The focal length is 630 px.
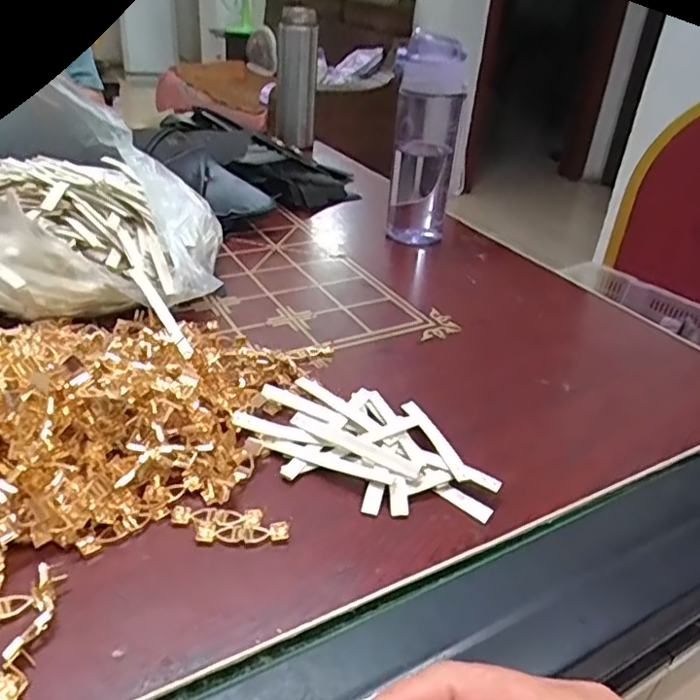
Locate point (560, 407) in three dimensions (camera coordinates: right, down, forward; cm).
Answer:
(16.6, 4.6, 49.5)

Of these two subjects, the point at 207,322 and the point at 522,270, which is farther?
the point at 522,270

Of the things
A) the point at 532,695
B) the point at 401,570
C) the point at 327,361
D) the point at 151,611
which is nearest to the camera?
the point at 532,695

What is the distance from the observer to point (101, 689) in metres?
0.277

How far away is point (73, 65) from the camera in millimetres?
1159

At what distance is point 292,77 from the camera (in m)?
1.027

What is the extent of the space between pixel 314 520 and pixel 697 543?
24.2 cm

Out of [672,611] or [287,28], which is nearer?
[672,611]

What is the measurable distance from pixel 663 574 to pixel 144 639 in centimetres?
29.5

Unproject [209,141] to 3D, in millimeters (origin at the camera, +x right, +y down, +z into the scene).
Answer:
(-175, -260, 784)

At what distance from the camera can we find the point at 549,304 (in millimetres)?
642

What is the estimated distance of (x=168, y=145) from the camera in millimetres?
774

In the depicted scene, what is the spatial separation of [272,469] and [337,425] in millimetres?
55

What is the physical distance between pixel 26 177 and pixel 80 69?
0.717 metres

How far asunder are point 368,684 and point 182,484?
0.158 metres

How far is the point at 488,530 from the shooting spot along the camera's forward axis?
0.373m

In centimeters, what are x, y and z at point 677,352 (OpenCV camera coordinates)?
(30.1, 0.2, 57.9)

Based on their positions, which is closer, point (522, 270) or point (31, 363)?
point (31, 363)

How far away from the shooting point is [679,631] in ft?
1.205

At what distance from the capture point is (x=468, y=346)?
56.4 cm

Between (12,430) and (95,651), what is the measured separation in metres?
0.134

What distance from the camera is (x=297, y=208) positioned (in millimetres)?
810

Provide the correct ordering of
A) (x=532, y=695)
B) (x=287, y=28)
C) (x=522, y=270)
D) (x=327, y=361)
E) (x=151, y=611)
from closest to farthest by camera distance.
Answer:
(x=532, y=695) < (x=151, y=611) < (x=327, y=361) < (x=522, y=270) < (x=287, y=28)
